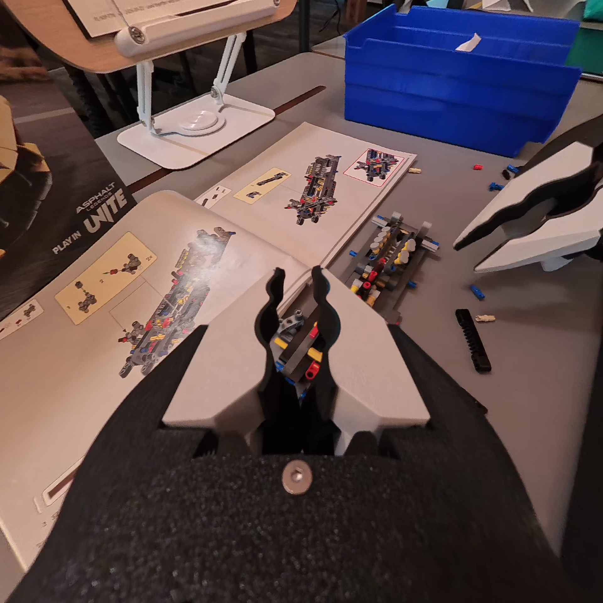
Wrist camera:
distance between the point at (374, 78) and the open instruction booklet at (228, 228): 32 cm
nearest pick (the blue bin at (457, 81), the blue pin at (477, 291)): the blue pin
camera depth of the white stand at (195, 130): 40 cm
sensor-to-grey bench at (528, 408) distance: 19 cm
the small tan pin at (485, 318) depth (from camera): 22 cm
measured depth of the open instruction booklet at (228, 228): 26 cm
